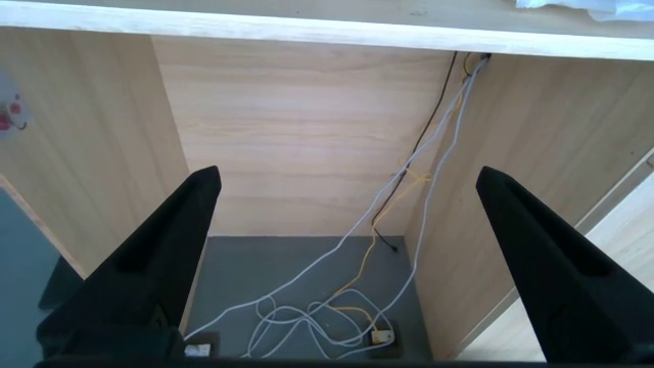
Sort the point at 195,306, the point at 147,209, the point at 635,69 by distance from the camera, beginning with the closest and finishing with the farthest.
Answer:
the point at 635,69, the point at 147,209, the point at 195,306

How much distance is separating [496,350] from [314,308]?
55.5cm

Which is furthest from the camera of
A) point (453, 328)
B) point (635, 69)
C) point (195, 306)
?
point (195, 306)

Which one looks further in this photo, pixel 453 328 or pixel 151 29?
pixel 453 328

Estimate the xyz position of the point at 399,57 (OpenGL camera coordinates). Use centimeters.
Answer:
(17.6, 35.1, -85.7)

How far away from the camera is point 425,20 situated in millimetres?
283

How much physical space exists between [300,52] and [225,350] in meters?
0.904

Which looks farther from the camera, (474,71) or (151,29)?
(474,71)

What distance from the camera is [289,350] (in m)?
1.112

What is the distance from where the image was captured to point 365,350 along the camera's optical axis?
3.675 ft

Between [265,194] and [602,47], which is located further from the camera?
[265,194]

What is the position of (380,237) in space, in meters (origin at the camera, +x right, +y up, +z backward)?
(0.205, -0.151, -1.365)

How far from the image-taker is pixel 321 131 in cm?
100.3

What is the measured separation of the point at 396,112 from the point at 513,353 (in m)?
0.716

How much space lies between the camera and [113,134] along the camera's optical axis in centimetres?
64.6

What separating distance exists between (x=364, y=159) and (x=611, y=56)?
31.76 inches

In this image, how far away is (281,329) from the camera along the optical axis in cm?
114.1

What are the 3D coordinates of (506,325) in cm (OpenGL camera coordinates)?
(40.7, -28.7, -80.5)

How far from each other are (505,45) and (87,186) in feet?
2.002

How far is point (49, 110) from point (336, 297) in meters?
0.964

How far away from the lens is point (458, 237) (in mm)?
954

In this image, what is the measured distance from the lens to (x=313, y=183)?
1157 millimetres

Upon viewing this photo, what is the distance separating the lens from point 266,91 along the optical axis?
2.948 ft
